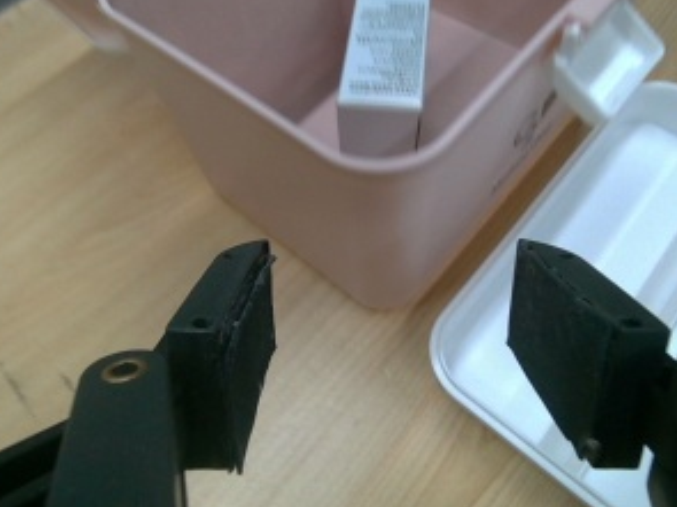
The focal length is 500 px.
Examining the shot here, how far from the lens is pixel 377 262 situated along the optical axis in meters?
0.204

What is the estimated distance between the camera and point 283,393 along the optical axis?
0.240 metres

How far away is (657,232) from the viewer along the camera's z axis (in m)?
0.263

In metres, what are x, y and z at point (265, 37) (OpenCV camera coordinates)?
(-0.040, -0.119, 0.274)

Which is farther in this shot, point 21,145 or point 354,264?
point 21,145

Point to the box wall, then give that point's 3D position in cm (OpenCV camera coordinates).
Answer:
(315, 191), at (-0.8, -2.2, 17.6)

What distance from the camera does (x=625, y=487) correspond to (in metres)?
0.209

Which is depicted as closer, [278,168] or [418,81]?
[278,168]

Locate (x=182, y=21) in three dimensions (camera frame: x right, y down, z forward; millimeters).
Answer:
(-72, -107, 228)

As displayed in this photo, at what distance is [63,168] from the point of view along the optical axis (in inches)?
12.48

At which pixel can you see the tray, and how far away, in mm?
(648,191), 275 mm

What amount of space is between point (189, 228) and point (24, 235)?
10.1 cm

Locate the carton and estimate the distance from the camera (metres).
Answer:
[384,53], 0.214 metres

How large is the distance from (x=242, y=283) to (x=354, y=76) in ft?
0.491

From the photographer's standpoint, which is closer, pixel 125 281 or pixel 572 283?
pixel 572 283

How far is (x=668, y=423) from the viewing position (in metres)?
0.067

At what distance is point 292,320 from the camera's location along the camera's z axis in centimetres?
25.7

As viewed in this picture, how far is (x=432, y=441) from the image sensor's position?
225mm

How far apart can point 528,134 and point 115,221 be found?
232mm

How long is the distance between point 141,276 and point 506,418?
0.202 metres
